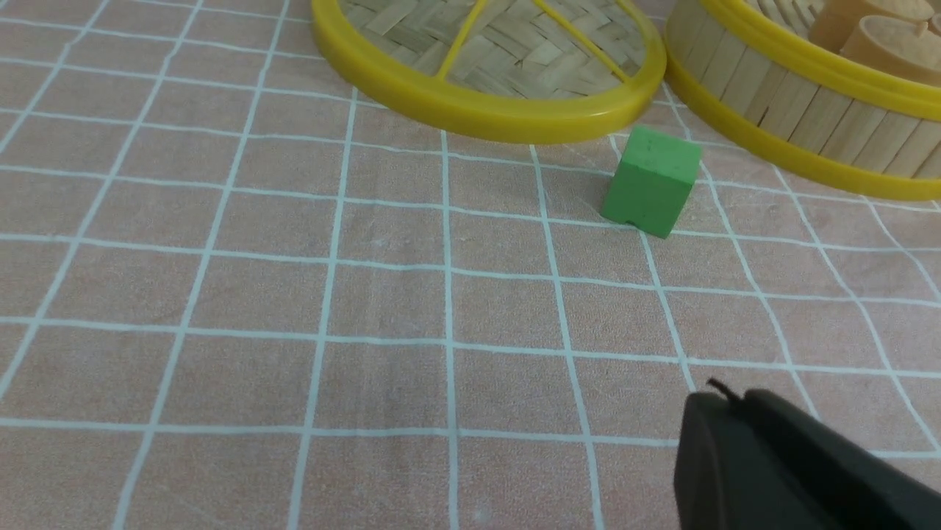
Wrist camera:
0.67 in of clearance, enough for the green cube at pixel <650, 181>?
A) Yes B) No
B
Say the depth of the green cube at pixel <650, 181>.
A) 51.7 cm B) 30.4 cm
B
